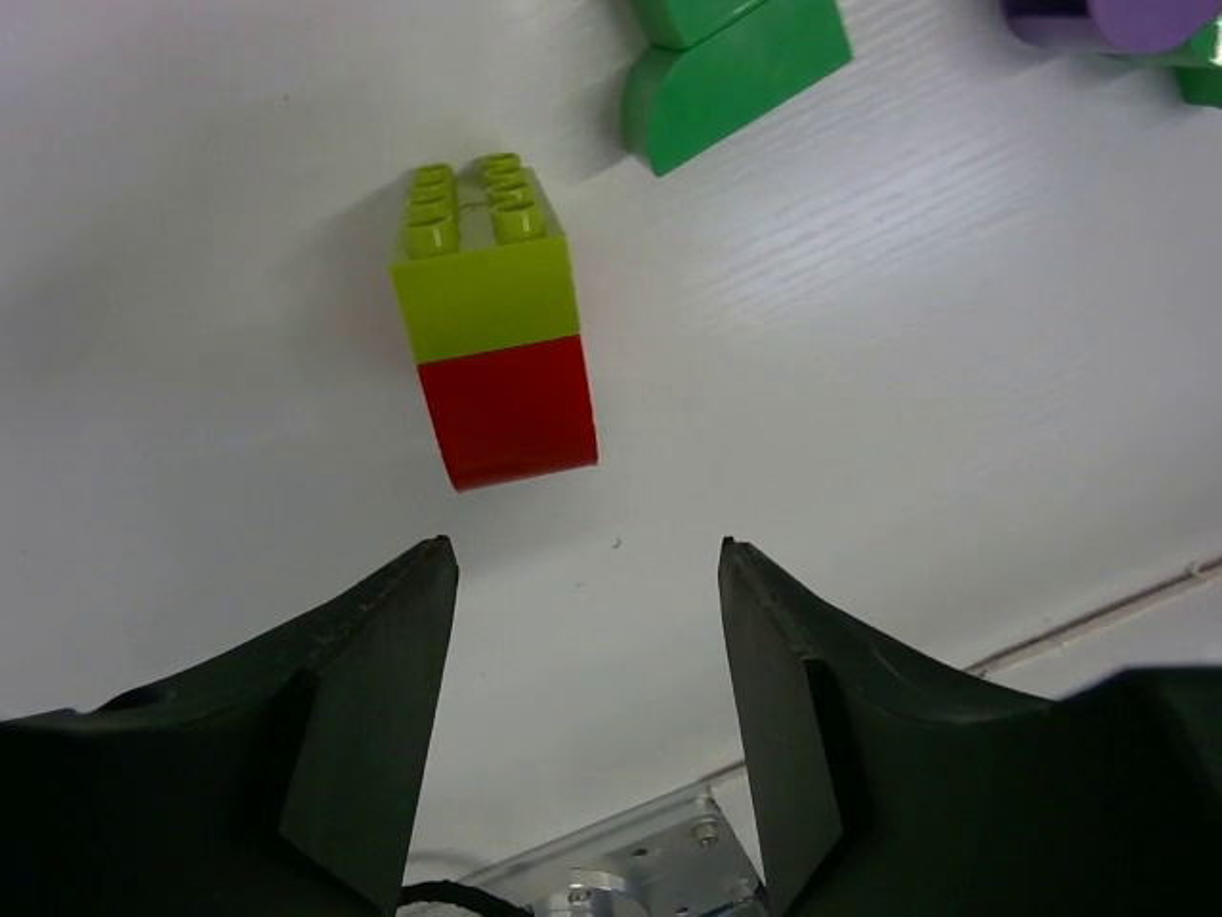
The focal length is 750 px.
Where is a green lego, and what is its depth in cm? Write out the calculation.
Pixel: (482, 272)
Endpoints: (392, 270), (565, 239)
Apparent size = sqrt((565 - 392)**2 + (270 - 239)**2) = 176 px
Actual size ~ 3.0 cm
Depth = focal length * actual size / apparent size = 750 * 3.0 / 176 = 12.8 cm
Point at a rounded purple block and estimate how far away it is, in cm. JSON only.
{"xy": [1093, 33], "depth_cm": 16.4}
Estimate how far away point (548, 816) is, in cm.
32.0
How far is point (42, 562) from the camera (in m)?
0.214
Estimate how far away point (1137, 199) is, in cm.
21.7
